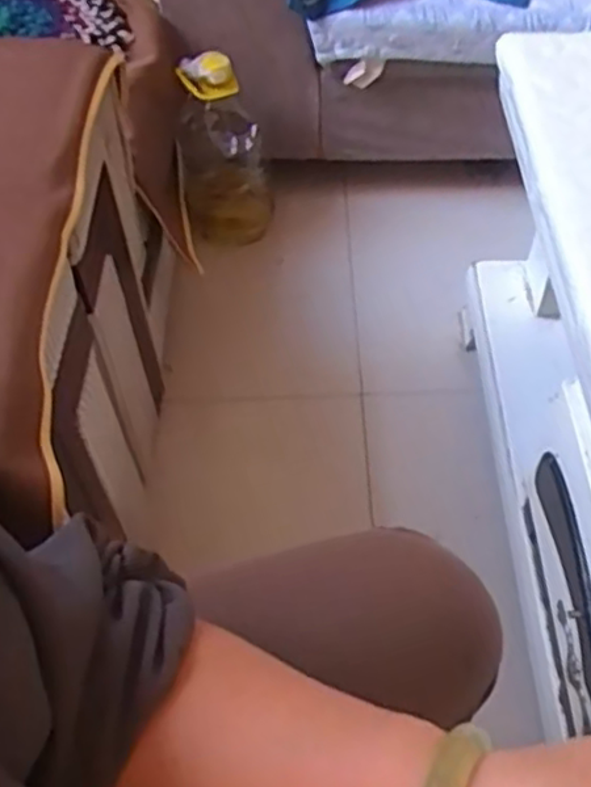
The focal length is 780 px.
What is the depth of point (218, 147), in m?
1.33
